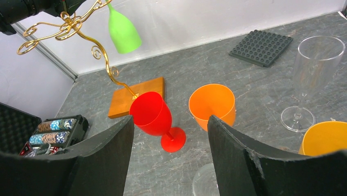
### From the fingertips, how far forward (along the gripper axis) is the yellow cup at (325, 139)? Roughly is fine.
About 31 mm.

